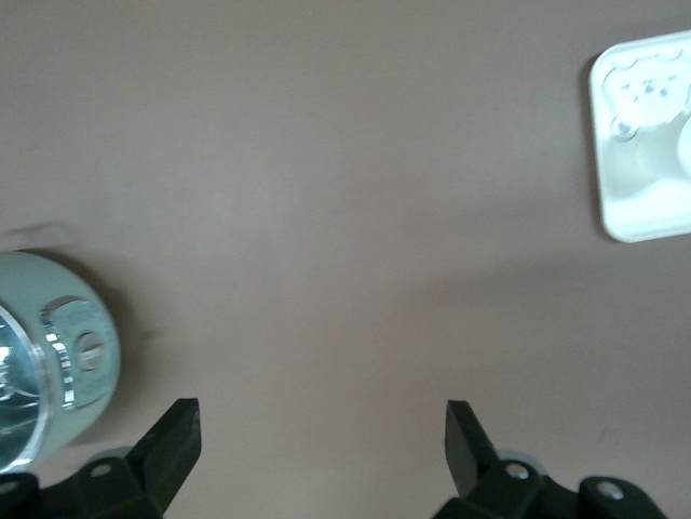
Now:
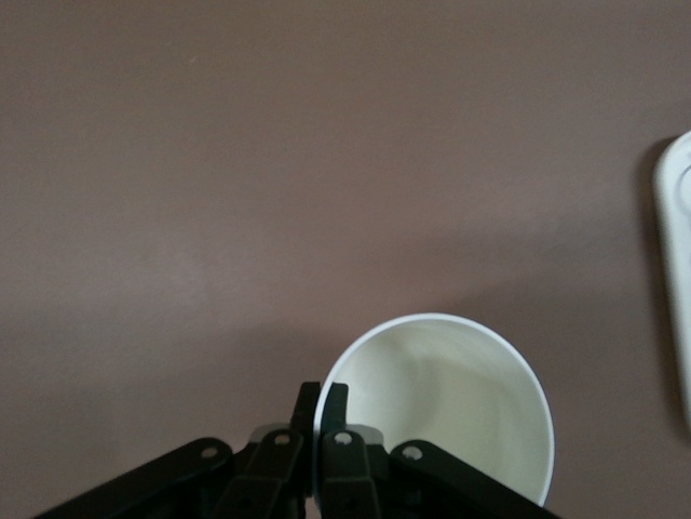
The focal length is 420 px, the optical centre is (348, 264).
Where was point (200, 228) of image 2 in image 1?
[320, 117]
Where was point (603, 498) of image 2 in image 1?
[556, 268]
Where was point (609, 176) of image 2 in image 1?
[565, 76]
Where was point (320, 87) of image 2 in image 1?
[389, 26]
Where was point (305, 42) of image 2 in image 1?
out of view
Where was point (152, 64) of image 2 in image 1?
[286, 15]
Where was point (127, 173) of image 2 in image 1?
[275, 85]
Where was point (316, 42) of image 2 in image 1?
out of view
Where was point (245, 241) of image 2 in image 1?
[347, 124]
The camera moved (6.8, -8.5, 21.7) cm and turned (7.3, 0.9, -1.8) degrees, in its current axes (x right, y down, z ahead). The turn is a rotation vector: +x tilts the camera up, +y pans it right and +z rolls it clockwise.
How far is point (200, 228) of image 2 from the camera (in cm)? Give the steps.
Match in image 1: (320, 117)
Lens distortion: small
With the camera's turn undone = (320, 117) rotated by (-7.3, -0.9, 1.8) degrees = (318, 174)
Shift in x = 318 - 200 = 118 px
Pixels from centre = 318 - 348 = -30 px
Depth = (focal length * move right - pixels from centre * move ahead) / shift = (420 * 6.8 - (-30) * 21.7) / 118 = (2856 - (-651)) / 118 = 3507 / 118 = 29.7 cm
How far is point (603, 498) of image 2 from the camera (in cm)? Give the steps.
Match in image 1: (556, 268)
Lens distortion: small
With the camera's turn undone = (556, 268) rotated by (-7.3, -0.9, 1.8) degrees = (549, 328)
Shift in y = 328 - 498 = -170 px
Pixels from centre = 328 - 264 = 64 px
Depth = (focal length * move down - pixels from centre * move ahead) / shift = (420 * (-8.5) - 64 * 21.7) / (-170) = (-3570 - 1388.8) / (-170) = -4958.8 / (-170) = 29.2 cm
